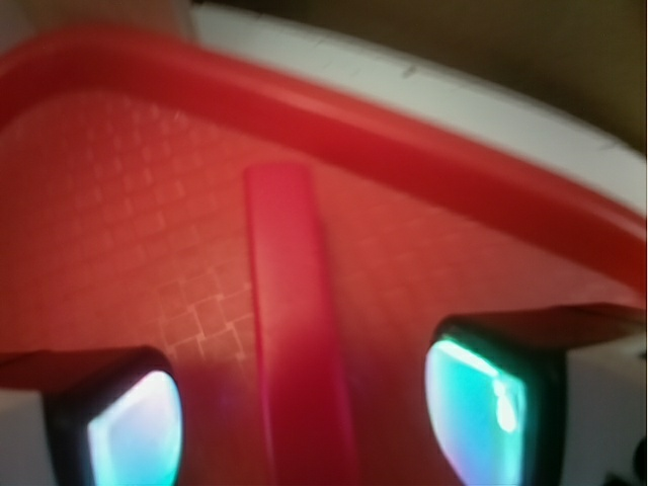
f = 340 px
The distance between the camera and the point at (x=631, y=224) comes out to 93 mm.
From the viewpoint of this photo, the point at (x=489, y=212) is 104 mm away.
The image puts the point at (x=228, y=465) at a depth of 86 mm.
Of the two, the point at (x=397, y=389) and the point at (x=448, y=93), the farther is the point at (x=448, y=93).
